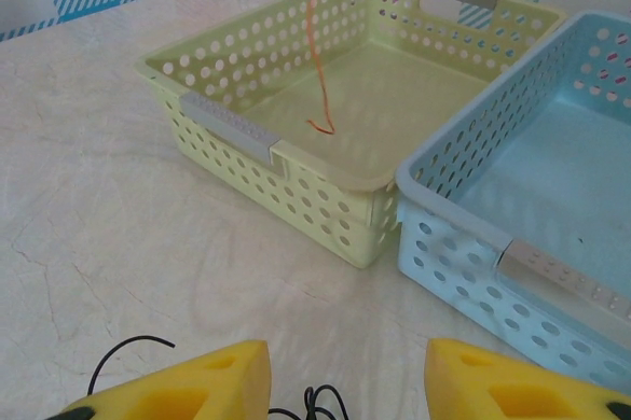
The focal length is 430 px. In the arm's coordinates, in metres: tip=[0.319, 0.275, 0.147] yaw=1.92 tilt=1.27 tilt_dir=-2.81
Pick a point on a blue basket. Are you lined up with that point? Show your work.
Blue basket: pixel (464, 254)
Spot straight below the gripper: below the picture
Error right in the picture ≈ 0.062 m
Error up in the picture ≈ 0.091 m
Picture right, in the arm's axes = (cos(yaw), sin(yaw)) = (cos(1.92), sin(1.92)) = (-0.342, 0.940)
Picture up, in the arm's axes = (-sin(yaw), cos(yaw)) = (-0.940, -0.342)
Move = error right · picture right + error up · picture up = 0.062 · (-0.342, 0.940) + 0.091 · (-0.940, -0.342) = (-0.107, 0.027) m
Target = tip + move = (0.319, 0.275) + (-0.107, 0.027) = (0.212, 0.302) m
Distance to move = √((-0.107)² + 0.027²) = 0.110 m
Lined up (within 0.02 m)? 0.110 ≥ 0.02, so no
